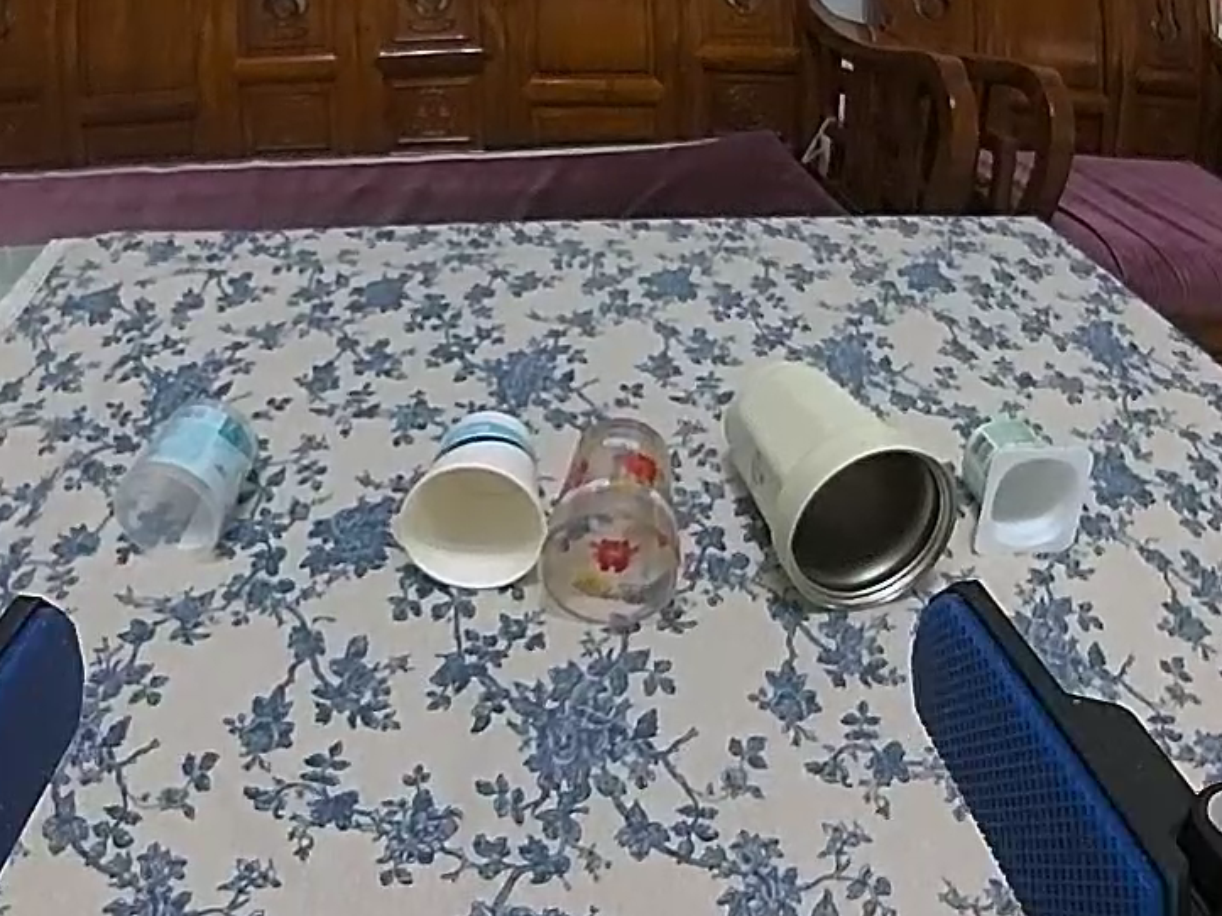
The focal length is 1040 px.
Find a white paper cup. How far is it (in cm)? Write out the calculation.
Position in the image: (469, 519)
Opposite edges: (427, 470), (543, 540)
Apparent size = √((543 - 427)² + (540 - 470)²) = 135 px
True size ≈ 6.6 cm
Distance from the camera = focal length × true size / apparent size = 1040 × 6.6 / 135 = 50.8 cm
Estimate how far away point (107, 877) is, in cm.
33.8
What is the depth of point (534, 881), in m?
0.347
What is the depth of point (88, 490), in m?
0.573
